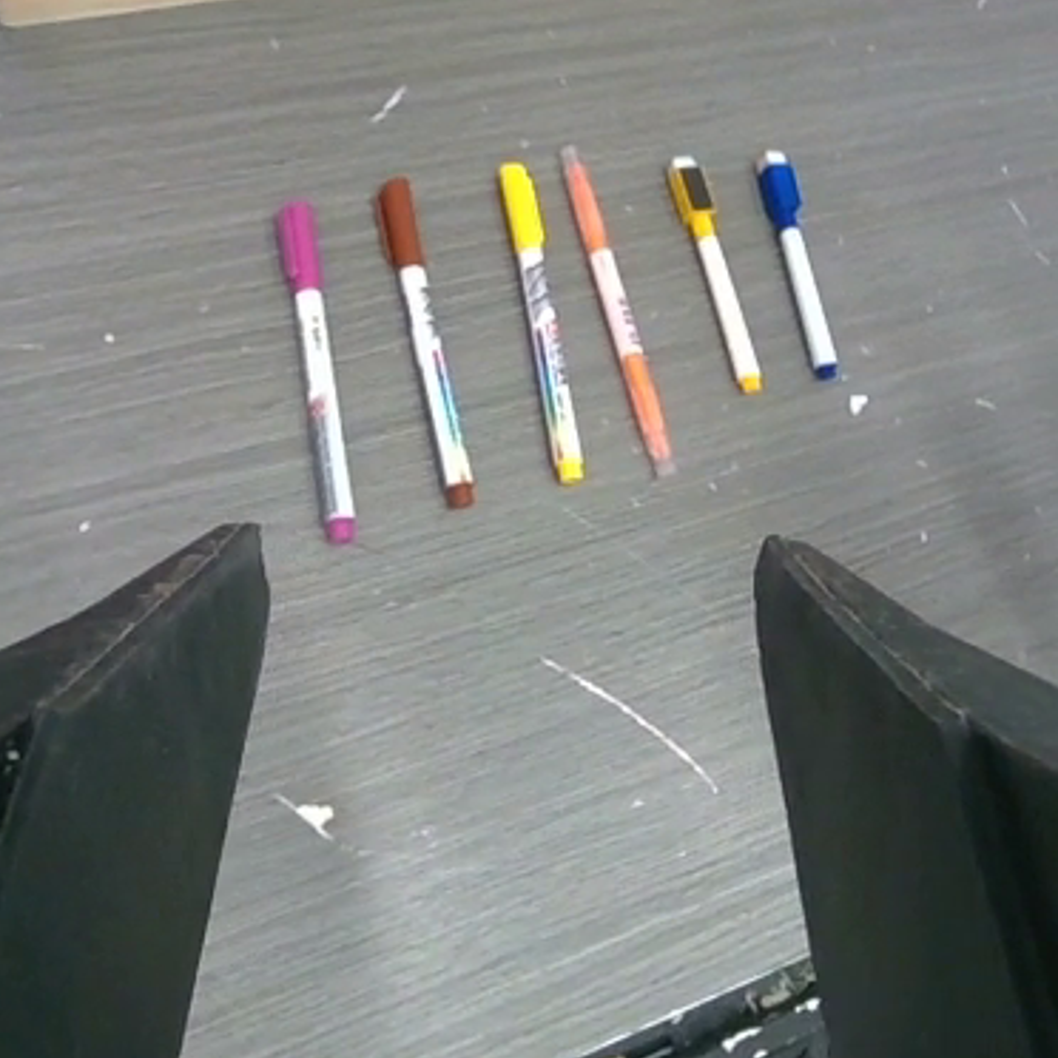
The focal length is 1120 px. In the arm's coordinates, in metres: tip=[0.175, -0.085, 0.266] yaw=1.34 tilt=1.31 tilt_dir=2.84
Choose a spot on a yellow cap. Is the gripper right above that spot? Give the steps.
Yellow cap: pixel (513, 177)
Spot straight below the gripper: (335, 772)
Offset right in the image ~ 0.056 m
Offset up in the image ~ 0.242 m
Image right, in the arm's axes = (cos(yaw), sin(yaw)) = (cos(1.34), sin(1.34)) = (0.229, 0.973)
Image up, in the arm's axes = (-sin(yaw), cos(yaw)) = (-0.973, 0.229)
Move = offset right * image right + offset up * image up = 0.056 * (0.229, 0.973) + 0.242 * (-0.973, 0.229) = (-0.223, 0.110) m
New position = tip + move = (0.175, -0.085) + (-0.223, 0.110) = (-0.048, 0.025) m
Distance to move = sqrt((-0.223)**2 + 0.110**2) = 0.249 m
Lined up (within 0.02 m)? 0.249 >= 0.02, so no
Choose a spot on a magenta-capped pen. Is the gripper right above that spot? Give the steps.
Magenta-capped pen: pixel (300, 240)
Spot straight below the gripper: (335, 772)
Offset right in the image ~ -0.029 m
Offset up in the image ~ 0.199 m
Image right, in the arm's axes = (cos(yaw), sin(yaw)) = (cos(1.34), sin(1.34)) = (0.229, 0.973)
Image up, in the arm's axes = (-sin(yaw), cos(yaw)) = (-0.973, 0.229)
Move = offset right * image right + offset up * image up = -0.029 * (0.229, 0.973) + 0.199 * (-0.973, 0.229) = (-0.200, 0.017) m
New position = tip + move = (0.175, -0.085) + (-0.200, 0.017) = (-0.025, -0.068) m
Distance to move = sqrt((-0.200)**2 + 0.017**2) = 0.201 m
Lined up (within 0.02 m)? 0.201 >= 0.02, so no
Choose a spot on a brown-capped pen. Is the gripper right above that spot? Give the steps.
Brown-capped pen: pixel (393, 203)
Spot straight below the gripper: (335, 772)
Offset right in the image ~ 0.007 m
Offset up in the image ~ 0.221 m
Image right, in the arm's axes = (cos(yaw), sin(yaw)) = (cos(1.34), sin(1.34)) = (0.229, 0.973)
Image up, in the arm's axes = (-sin(yaw), cos(yaw)) = (-0.973, 0.229)
Move = offset right * image right + offset up * image up = 0.007 * (0.229, 0.973) + 0.221 * (-0.973, 0.229) = (-0.213, 0.057) m
New position = tip + move = (0.175, -0.085) + (-0.213, 0.057) = (-0.038, -0.028) m
Distance to move = sqrt((-0.213)**2 + 0.057**2) = 0.220 m
Lined up (within 0.02 m)? 0.220 >= 0.02, so no
